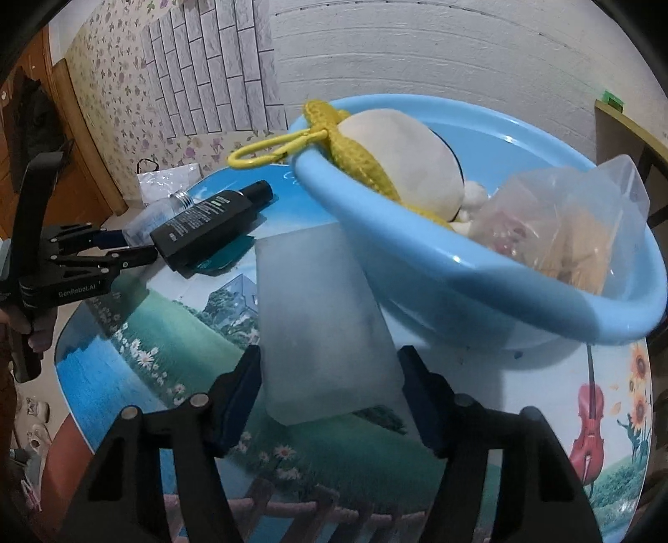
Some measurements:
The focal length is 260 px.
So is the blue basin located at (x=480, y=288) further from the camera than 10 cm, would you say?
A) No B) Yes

A)

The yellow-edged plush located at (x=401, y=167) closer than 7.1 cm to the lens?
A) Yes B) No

B)

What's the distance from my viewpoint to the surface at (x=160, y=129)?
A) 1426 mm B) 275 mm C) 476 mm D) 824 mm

D)

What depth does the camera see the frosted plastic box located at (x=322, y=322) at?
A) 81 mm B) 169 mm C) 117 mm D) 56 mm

C)

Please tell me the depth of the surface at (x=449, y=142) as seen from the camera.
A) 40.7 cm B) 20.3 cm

B)

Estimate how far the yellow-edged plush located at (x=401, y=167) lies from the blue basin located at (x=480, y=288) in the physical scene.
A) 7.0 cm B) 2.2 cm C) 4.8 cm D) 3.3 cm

A)

